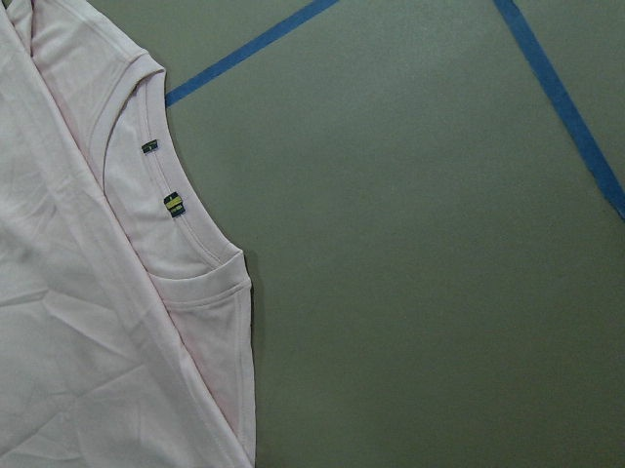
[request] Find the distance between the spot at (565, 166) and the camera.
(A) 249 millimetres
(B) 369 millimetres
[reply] A
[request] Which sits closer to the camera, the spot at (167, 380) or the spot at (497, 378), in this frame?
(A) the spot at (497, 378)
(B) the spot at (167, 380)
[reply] A
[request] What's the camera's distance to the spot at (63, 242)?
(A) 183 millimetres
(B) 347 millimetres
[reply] B
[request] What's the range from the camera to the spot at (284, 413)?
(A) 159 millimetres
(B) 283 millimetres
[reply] B
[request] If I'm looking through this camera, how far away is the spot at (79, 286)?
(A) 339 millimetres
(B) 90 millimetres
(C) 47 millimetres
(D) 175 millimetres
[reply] A
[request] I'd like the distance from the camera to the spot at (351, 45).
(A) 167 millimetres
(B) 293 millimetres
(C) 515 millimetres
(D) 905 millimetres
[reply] B
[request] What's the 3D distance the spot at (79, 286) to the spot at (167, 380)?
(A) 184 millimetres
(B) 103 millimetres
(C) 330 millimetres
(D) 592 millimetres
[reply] B
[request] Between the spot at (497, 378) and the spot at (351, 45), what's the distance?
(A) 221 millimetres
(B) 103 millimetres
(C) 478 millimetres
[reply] A
